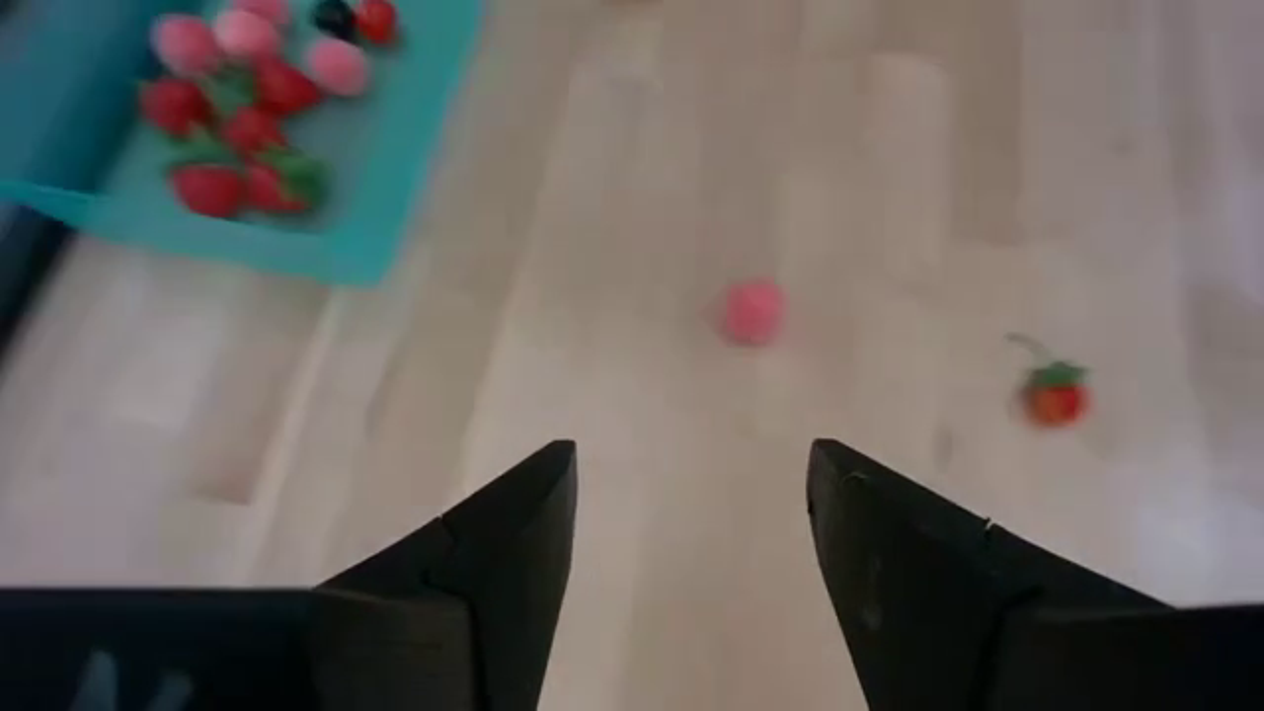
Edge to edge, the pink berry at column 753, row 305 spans 28 millimetres.
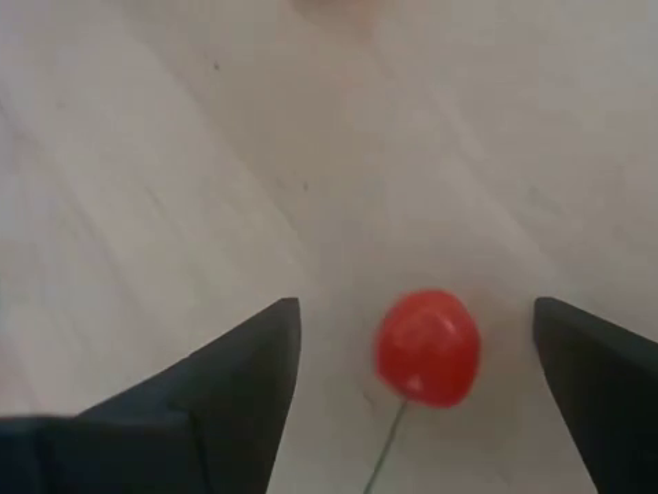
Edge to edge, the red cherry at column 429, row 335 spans 24 millimetres.
